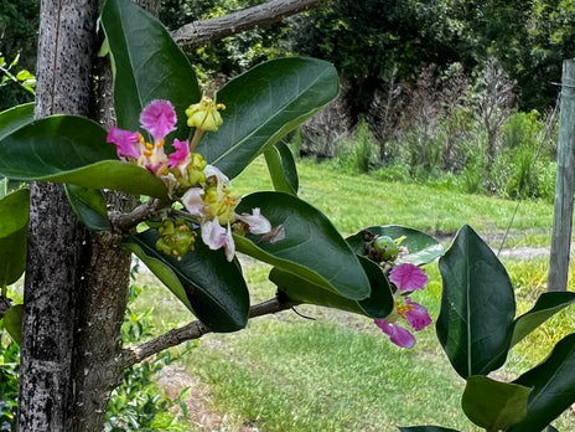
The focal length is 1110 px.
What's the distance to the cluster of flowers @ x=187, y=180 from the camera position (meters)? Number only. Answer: 0.392
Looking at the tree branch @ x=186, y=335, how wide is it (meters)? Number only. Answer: 0.007
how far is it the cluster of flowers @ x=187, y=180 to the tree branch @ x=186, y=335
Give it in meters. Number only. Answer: 0.102
